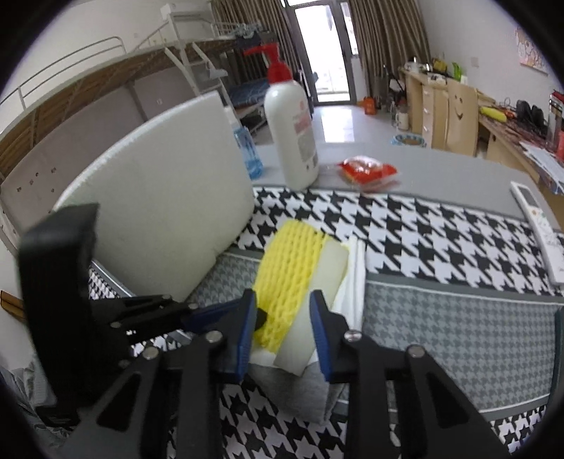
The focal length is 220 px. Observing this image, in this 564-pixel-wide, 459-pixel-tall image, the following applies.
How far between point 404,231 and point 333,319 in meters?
0.159

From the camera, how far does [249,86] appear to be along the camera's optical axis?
9.174 feet

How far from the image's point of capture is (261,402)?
129mm

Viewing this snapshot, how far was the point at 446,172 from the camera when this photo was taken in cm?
25.1

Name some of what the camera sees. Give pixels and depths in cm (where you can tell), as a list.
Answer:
- yellow net [289, 268]
- blue bottle [246, 148]: 32.0 cm

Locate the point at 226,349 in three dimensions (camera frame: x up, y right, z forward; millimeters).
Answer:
(-41, -21, 72)

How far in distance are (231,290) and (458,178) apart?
349 mm

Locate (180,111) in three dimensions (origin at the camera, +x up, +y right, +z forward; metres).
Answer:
(0.107, -0.085, 0.142)

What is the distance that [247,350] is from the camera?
82 millimetres

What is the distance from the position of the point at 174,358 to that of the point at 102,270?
14.73 inches

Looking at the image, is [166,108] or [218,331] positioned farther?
[166,108]

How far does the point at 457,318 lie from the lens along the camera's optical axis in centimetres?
12.8

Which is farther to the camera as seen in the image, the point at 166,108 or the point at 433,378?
the point at 166,108

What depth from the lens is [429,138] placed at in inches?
50.16

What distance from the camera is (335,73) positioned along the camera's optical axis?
9.003 ft

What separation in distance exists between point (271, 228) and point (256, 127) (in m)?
2.986

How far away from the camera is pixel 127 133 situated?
1.780 meters

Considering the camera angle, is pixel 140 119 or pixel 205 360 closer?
pixel 205 360
